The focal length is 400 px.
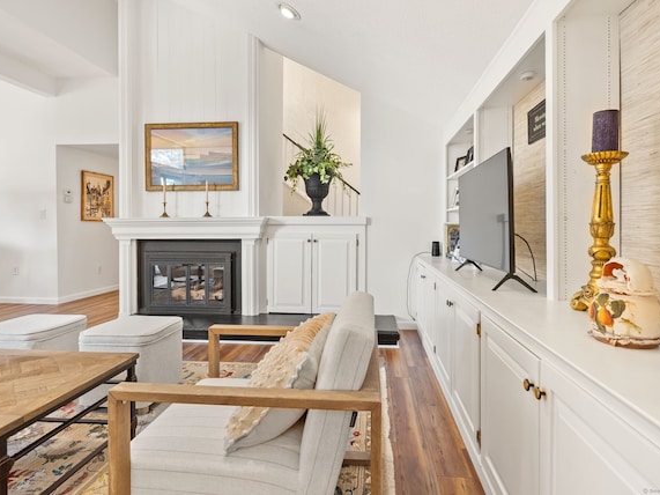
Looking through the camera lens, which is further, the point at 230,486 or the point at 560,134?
the point at 560,134

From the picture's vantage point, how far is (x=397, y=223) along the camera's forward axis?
4.18 metres

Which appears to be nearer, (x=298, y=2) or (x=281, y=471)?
(x=281, y=471)

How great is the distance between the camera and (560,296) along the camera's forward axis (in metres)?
1.58

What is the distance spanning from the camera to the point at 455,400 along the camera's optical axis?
2.11 m

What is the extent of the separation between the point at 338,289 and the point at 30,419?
3.04m

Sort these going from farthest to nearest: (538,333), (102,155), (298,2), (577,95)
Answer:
1. (102,155)
2. (298,2)
3. (577,95)
4. (538,333)

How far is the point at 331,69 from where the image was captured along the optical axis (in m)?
4.11

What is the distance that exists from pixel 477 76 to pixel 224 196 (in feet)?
9.32

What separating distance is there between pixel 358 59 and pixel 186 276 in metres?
2.77

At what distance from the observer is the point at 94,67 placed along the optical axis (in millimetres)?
5146

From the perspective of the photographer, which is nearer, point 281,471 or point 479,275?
point 281,471

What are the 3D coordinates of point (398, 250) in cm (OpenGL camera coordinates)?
(72, -3, -419)

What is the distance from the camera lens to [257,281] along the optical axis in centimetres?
418

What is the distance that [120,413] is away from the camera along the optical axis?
116 centimetres

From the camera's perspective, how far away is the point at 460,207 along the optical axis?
2826mm

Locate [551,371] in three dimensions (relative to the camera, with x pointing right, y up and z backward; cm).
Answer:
(56, -31, -100)

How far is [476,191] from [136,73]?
155 inches

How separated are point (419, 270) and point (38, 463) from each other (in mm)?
2984

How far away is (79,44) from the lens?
4.74 meters

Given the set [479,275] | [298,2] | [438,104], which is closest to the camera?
[479,275]

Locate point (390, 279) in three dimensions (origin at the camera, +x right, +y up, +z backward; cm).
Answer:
(64, -34, -420)

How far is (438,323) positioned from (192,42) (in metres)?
3.88
